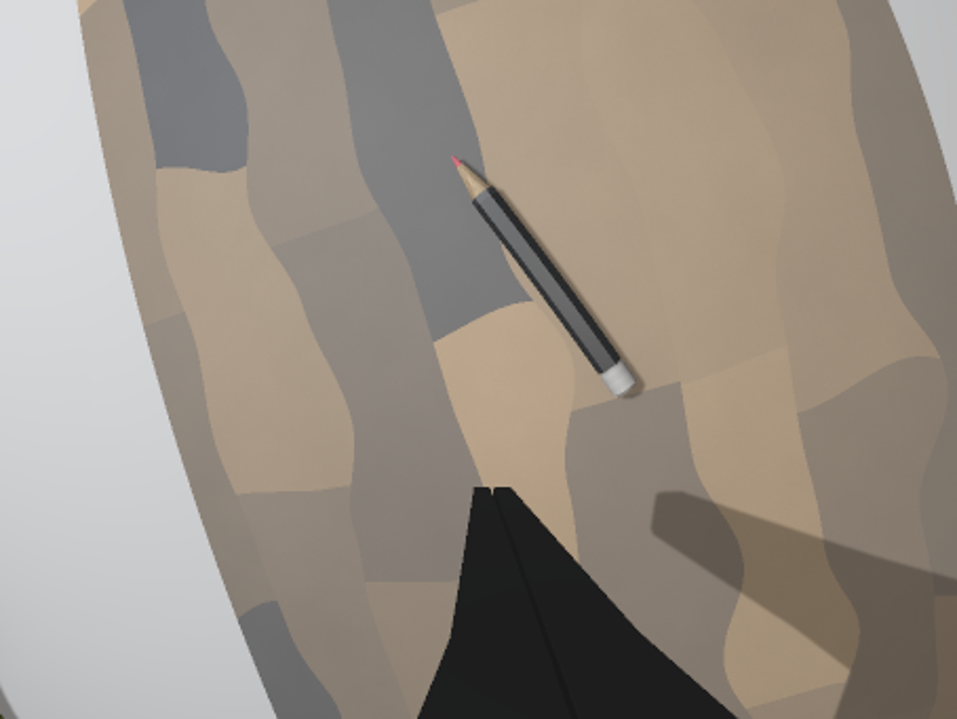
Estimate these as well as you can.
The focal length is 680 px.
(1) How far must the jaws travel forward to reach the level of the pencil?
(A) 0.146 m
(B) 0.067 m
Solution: (B) 0.067 m
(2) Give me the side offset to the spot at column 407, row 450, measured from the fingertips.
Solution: Left by 0.017 m
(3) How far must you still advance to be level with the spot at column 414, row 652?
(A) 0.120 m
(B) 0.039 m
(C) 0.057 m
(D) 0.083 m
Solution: (D) 0.083 m
